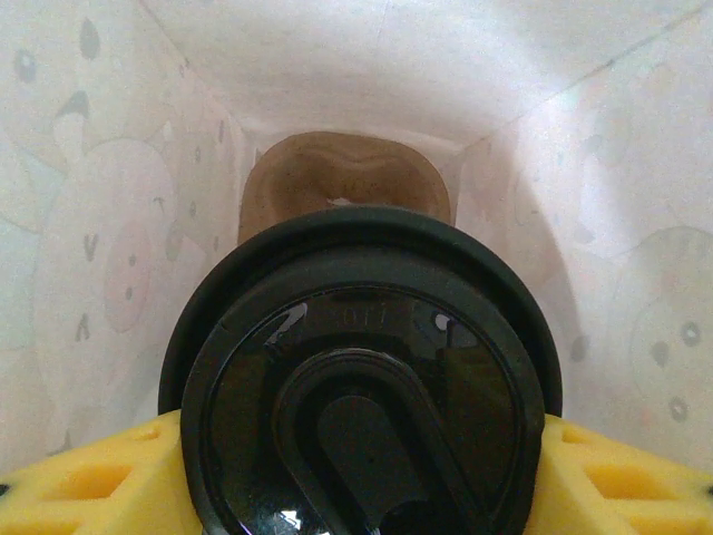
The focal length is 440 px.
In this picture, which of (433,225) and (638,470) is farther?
(433,225)

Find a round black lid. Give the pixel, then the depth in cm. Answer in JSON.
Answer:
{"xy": [362, 390], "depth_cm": 8.0}

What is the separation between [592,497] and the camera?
63 mm

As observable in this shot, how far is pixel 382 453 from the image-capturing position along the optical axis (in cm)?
8.0

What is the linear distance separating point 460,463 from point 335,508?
0.081 ft

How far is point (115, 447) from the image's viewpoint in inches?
2.97

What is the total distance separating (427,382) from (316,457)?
0.080 feet

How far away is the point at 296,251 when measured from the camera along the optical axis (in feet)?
0.30

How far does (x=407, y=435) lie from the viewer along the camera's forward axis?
8.0 centimetres

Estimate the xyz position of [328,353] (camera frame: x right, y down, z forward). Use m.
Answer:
(-0.005, 0.015, 0.079)

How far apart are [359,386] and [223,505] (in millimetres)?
35

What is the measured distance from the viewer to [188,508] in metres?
0.09

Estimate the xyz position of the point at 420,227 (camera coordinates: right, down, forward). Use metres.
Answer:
(0.013, -0.009, 0.090)

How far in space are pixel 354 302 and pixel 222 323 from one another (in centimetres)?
2.4

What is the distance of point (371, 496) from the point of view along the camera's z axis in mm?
81

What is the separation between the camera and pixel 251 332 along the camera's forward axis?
0.262 feet
